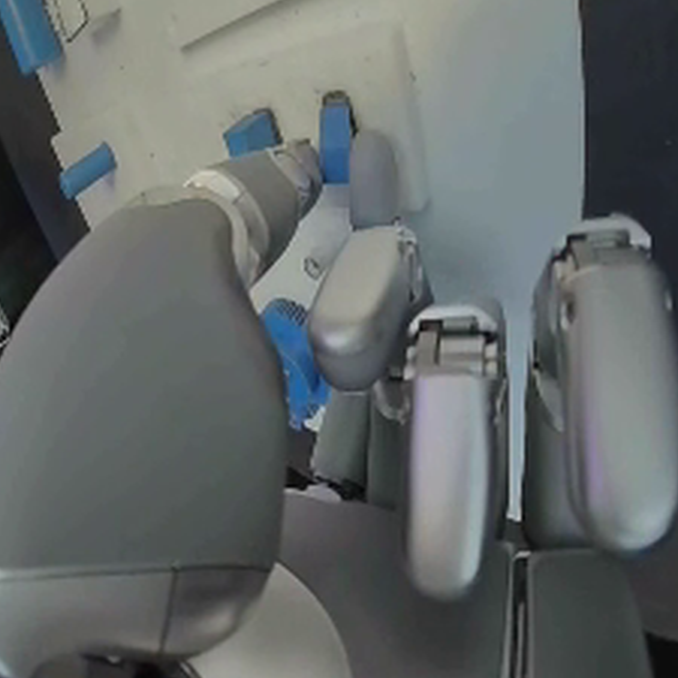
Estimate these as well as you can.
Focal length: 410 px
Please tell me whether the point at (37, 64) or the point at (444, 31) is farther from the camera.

The point at (37, 64) is the farther one.

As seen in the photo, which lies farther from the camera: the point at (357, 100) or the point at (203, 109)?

The farther one is the point at (203, 109).

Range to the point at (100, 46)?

Close to 19.0 cm.

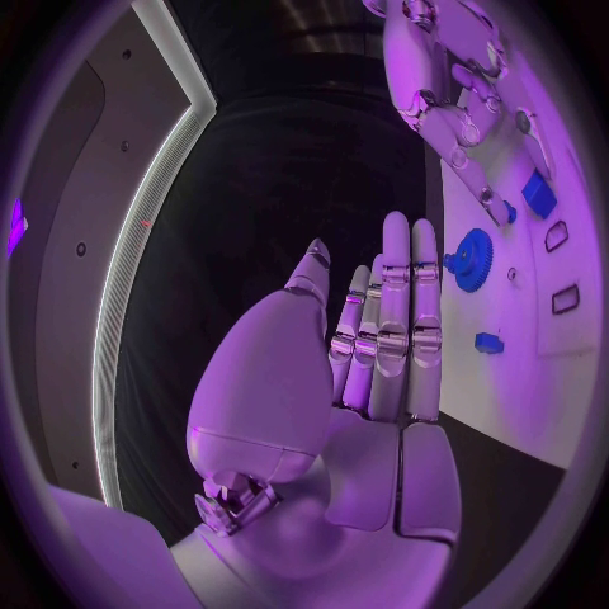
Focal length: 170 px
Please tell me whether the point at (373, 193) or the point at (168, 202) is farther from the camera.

The point at (168, 202) is the farther one.

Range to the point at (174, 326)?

Close to 69.1 cm.

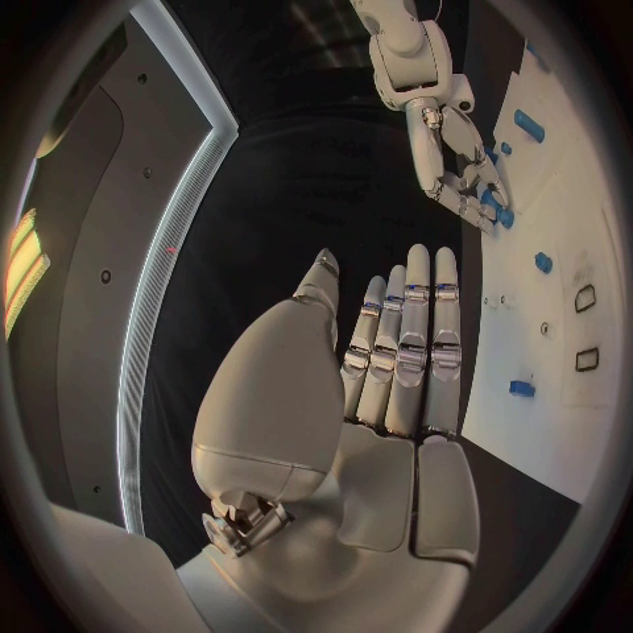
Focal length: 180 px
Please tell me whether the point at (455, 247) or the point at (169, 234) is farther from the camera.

The point at (169, 234) is the farther one.

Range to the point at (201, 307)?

Close to 81.7 cm.

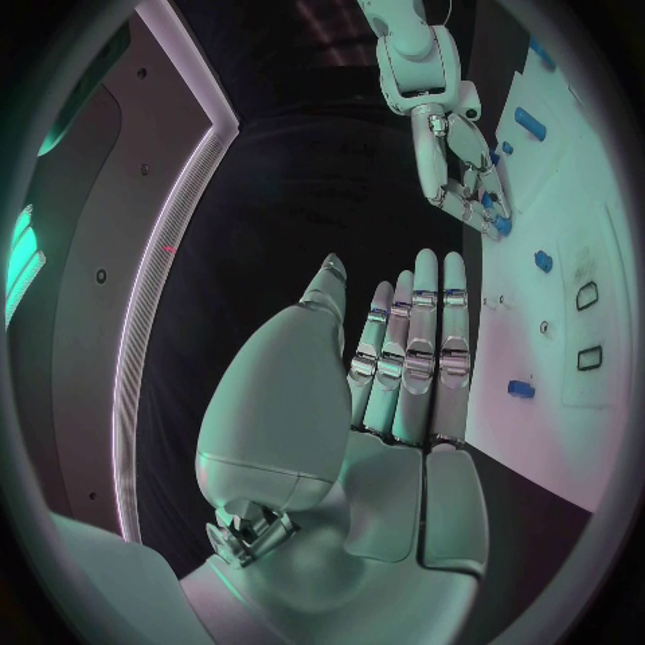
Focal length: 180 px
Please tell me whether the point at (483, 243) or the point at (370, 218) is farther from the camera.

The point at (370, 218) is the farther one.

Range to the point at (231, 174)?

Close to 94.6 cm.

